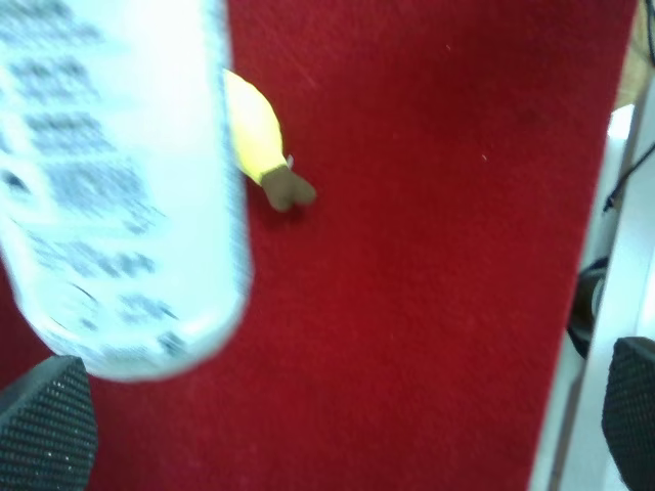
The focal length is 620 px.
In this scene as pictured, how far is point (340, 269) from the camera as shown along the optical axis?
38.0cm

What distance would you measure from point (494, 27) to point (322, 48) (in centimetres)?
10.8

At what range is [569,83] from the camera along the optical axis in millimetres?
388

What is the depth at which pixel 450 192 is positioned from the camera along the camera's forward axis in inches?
15.11

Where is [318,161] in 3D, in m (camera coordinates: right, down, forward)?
(-0.007, -0.054, 0.390)

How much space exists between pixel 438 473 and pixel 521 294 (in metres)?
0.115

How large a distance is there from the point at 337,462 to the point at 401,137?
20.0 centimetres

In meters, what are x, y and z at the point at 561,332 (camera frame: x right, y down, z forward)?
(0.135, 0.050, 0.367)

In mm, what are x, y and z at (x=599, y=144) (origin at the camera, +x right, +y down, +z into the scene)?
(163, -62, 382)

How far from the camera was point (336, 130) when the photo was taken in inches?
15.44

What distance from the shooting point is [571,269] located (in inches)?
14.74

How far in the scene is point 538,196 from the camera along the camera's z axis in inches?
15.06

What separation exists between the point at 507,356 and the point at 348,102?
0.598 ft

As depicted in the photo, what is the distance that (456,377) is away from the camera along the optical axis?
0.367 meters

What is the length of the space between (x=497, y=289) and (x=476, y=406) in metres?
0.069

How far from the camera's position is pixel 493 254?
1.237ft

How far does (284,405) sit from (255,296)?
67 millimetres

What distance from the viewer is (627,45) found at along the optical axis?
1.272 ft
